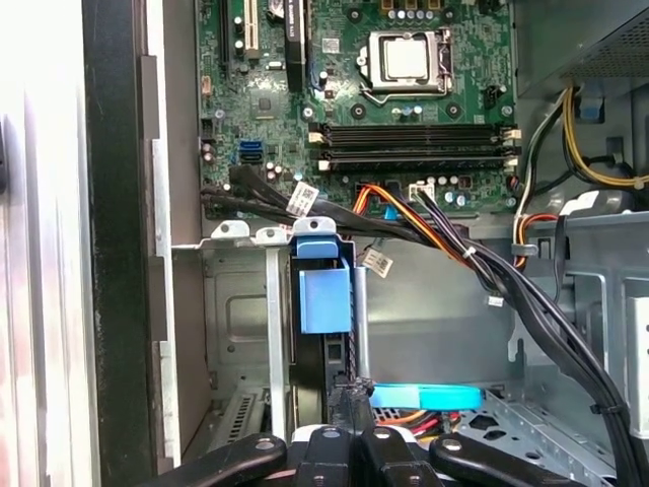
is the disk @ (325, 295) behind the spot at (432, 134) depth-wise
no
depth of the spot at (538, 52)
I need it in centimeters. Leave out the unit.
29.9
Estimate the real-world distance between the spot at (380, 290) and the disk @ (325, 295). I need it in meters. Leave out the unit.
0.169
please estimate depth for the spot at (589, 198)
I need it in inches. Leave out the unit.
9.5
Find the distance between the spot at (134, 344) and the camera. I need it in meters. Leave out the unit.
0.144
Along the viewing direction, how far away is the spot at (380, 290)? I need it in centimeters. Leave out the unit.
32.8
